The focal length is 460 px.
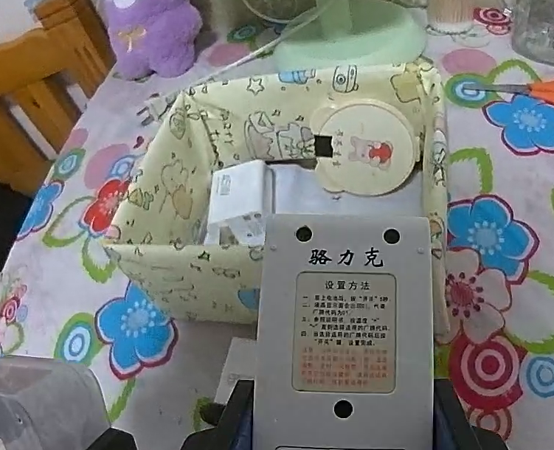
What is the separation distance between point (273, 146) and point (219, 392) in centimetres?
19.3

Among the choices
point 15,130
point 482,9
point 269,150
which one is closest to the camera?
point 269,150

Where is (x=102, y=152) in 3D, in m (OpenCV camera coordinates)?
(-0.206, -0.088, 0.502)

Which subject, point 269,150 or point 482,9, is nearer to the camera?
point 269,150

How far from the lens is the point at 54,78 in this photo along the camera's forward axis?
26.93 inches

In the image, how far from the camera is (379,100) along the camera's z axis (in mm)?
306

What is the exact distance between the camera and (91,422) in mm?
121

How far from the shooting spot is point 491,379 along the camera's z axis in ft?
0.802

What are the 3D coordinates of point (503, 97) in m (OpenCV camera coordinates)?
(0.212, -0.129, 0.386)

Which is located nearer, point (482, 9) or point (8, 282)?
point (8, 282)

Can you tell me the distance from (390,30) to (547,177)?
243 mm

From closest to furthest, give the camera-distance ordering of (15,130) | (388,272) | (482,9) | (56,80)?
(388,272) → (482,9) → (56,80) → (15,130)

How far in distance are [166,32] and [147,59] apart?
0.151 feet

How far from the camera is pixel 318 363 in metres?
0.103

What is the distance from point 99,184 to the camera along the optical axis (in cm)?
46.7

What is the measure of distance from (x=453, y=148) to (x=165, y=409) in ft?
1.008

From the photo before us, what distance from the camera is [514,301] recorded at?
0.883 feet

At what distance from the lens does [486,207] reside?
0.318m

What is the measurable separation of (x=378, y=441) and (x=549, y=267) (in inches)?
9.72

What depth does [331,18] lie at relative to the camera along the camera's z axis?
0.454 meters

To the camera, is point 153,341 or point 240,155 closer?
point 153,341

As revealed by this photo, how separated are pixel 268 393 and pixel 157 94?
505mm

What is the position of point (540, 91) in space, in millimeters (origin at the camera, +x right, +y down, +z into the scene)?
(250, -139, 377)
